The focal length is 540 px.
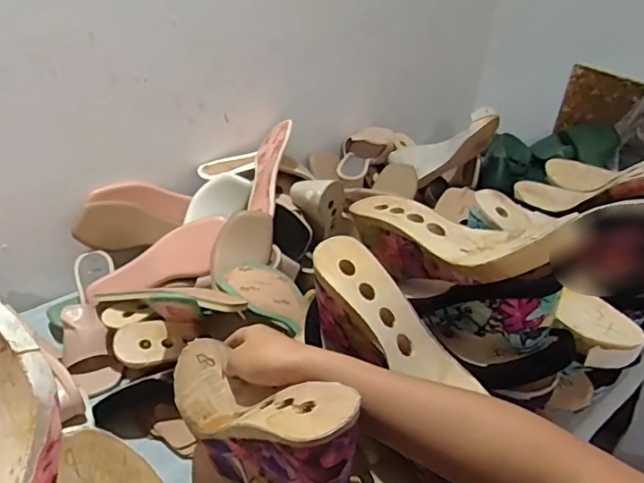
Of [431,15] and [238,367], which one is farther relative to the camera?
[431,15]

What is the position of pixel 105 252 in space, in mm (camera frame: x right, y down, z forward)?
(-348, 18, 869)

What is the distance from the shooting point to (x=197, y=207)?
935mm

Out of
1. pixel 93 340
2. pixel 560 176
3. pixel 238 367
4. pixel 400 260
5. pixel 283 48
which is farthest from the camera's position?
pixel 283 48

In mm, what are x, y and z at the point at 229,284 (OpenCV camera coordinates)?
(-131, 61, 769)

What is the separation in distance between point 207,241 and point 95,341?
0.719ft

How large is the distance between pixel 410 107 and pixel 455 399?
118.8 centimetres

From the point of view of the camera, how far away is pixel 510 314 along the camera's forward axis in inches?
19.66

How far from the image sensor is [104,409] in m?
0.703

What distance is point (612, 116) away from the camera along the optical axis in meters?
1.192

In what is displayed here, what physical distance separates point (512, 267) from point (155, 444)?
19.44 inches

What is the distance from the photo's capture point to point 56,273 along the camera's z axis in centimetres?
87.1

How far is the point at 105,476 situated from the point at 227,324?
34.4cm

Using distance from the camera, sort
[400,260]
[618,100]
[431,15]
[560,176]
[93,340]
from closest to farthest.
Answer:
[400,260] → [93,340] → [560,176] → [618,100] → [431,15]

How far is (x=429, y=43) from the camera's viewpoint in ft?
4.496

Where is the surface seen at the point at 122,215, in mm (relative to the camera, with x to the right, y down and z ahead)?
(-325, -43, 882)

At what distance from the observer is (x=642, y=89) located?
43.82 inches

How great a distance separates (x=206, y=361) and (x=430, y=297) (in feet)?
0.787

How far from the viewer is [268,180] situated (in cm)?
89.8

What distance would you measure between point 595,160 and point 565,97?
0.184 metres

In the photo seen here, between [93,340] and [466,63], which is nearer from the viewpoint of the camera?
[93,340]

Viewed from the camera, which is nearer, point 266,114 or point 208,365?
point 208,365

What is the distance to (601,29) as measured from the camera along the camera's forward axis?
3.595ft
